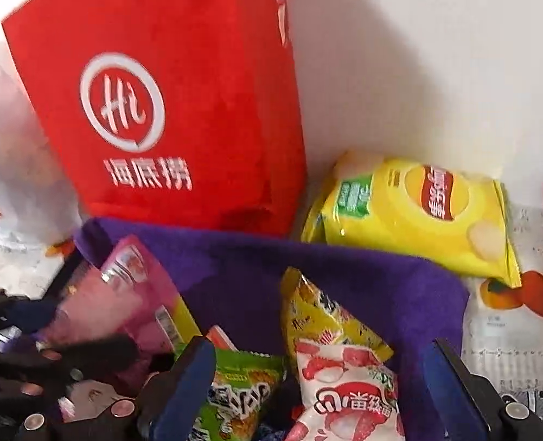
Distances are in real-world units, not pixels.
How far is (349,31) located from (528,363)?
30.4 centimetres

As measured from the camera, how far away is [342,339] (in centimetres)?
18.7

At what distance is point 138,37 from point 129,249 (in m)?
0.145

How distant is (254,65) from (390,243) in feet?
0.536

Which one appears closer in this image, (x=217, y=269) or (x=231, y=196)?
(x=231, y=196)

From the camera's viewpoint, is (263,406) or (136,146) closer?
(263,406)

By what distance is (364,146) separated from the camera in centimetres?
32.1

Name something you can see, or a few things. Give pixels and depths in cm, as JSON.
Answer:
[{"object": "strawberry packet", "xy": [349, 409], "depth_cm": 14.7}]

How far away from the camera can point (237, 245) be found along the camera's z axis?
272 mm

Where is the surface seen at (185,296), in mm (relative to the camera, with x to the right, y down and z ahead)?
(-74, 63, 273)

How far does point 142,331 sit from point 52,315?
62 mm

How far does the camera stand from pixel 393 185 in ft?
0.890

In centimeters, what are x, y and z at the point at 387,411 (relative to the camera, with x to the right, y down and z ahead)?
(5.9, 10.0, 14.7)

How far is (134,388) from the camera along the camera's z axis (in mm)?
193

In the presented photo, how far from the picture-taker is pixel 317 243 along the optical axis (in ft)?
0.885

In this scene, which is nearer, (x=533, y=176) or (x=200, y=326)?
(x=200, y=326)

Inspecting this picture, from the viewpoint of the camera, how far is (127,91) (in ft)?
0.705

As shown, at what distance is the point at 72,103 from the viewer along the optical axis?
9.18 inches
